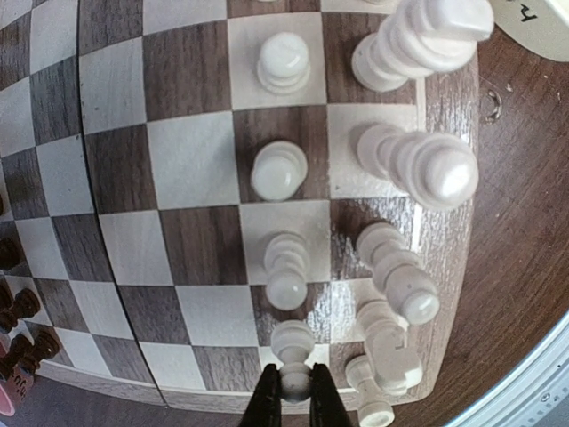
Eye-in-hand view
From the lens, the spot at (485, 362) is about 15.6 centimeters away.
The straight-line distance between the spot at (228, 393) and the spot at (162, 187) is 10.2 centimeters.
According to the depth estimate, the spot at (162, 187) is 9.6 centimeters from the camera.
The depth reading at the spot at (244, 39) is 8.0 centimeters.
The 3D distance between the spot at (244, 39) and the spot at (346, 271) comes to 8.6 centimeters.
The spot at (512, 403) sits 17.5 centimeters from the camera.
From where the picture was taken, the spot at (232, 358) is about 12.0 centimeters away.
